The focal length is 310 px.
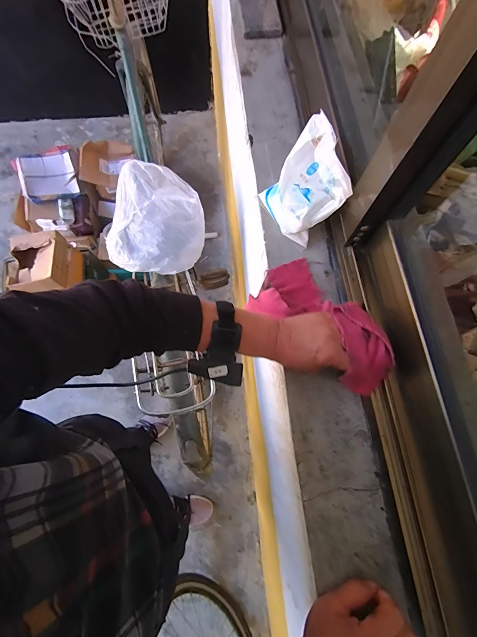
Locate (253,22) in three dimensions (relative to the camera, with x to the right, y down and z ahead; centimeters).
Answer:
(3.0, -58.4, 61.6)

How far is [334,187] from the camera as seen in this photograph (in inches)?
16.66

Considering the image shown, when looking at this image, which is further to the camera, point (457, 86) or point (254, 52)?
point (254, 52)

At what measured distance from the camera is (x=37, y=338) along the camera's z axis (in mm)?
220

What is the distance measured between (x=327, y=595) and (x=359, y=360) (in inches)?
10.29

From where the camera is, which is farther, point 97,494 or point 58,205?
point 58,205

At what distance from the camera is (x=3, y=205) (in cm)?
158.7

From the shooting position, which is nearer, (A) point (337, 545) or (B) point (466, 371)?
(A) point (337, 545)

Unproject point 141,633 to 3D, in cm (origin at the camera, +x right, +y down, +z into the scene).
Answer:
(-8.8, 28.5, 28.3)

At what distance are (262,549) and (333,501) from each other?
3.267 ft

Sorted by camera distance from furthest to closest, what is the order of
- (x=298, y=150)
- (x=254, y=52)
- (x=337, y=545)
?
(x=254, y=52), (x=298, y=150), (x=337, y=545)

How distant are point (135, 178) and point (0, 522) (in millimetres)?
695

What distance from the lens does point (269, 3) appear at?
63.0cm

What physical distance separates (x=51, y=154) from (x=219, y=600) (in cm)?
174.5

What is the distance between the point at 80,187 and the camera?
1.26 meters

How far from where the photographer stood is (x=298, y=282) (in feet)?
1.54

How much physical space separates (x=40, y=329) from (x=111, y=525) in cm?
18.8

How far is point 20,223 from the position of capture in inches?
51.85

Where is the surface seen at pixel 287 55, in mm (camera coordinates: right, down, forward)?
(97, -514, 612)

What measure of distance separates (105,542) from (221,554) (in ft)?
3.65

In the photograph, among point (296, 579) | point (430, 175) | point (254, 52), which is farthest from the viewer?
point (254, 52)

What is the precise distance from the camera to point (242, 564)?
1.13m

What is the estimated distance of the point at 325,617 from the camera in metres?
0.33
